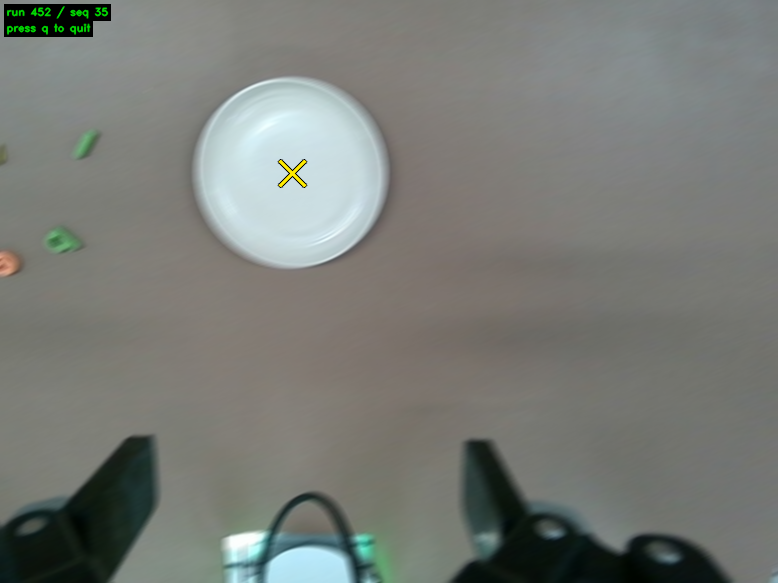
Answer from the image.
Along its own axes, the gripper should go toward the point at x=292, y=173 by 46 mm to the left and 106 mm up.
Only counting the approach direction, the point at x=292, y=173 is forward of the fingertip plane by 424 mm.
